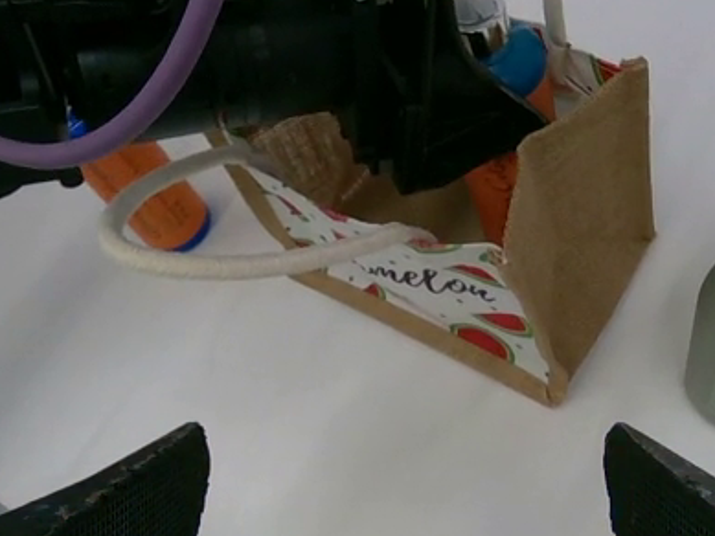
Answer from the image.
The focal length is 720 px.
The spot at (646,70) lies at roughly 33.0cm from the camera.
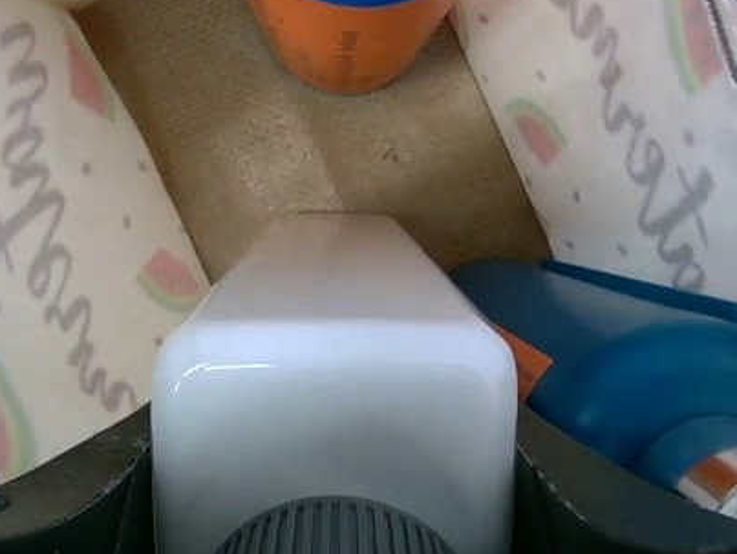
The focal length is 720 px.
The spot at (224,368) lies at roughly 8.4cm from the camera.
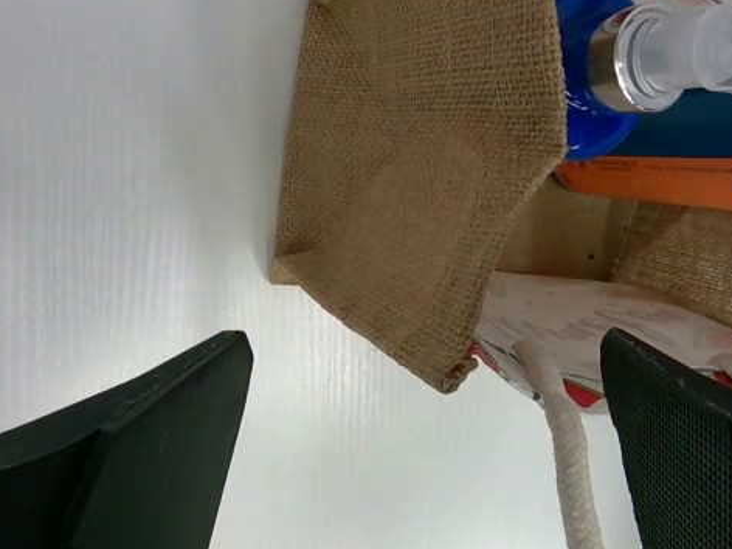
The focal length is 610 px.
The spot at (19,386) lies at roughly 25.8cm from the camera.
